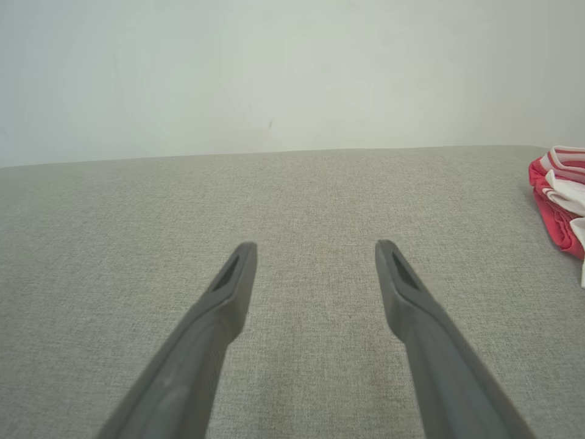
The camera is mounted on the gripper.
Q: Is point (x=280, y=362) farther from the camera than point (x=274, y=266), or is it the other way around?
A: Point (x=274, y=266).
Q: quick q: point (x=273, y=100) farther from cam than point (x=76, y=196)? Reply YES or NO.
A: YES.
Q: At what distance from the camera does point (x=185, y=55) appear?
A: About 58.7 cm.
